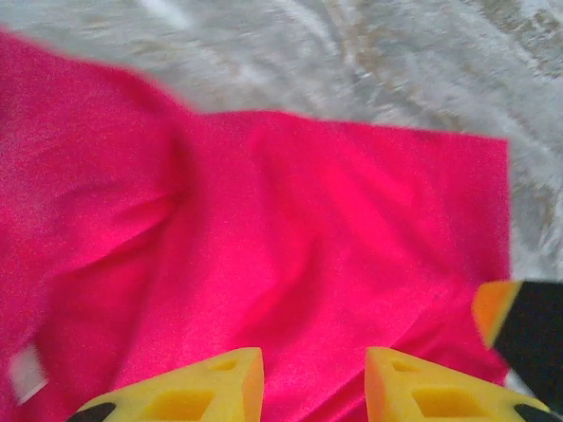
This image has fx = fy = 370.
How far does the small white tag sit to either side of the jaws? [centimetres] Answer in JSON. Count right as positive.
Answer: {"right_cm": -12.1}
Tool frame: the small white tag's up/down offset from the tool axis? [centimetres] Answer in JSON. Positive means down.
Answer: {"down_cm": 5.1}
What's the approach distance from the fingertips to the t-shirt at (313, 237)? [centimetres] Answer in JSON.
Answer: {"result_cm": 11.7}
